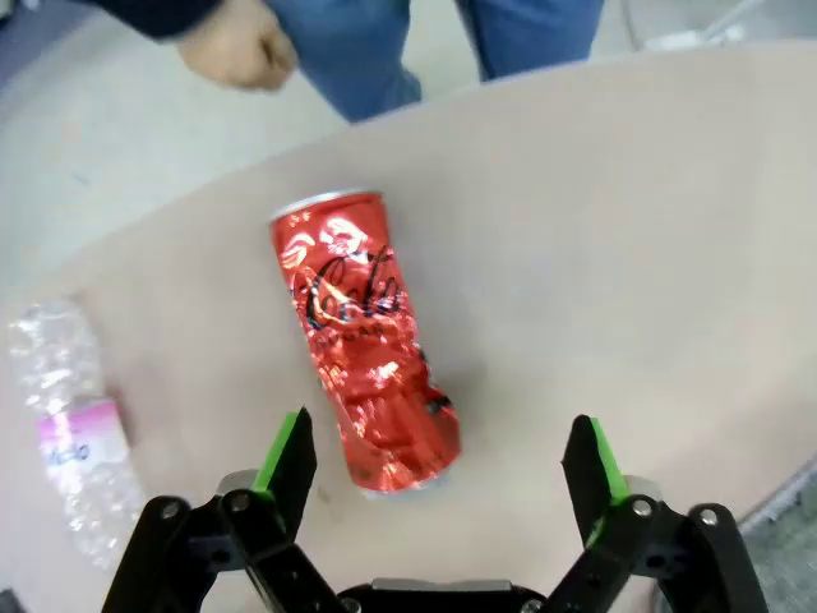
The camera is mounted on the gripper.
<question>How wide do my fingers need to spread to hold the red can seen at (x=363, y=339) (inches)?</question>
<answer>Something like 1.7 in.</answer>
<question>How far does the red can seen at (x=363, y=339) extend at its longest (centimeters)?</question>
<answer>I'd put the red can seen at (x=363, y=339) at 12.0 cm.</answer>
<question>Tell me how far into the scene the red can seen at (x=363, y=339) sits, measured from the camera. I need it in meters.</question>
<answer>Roughly 0.179 m from the viewpoint.</answer>
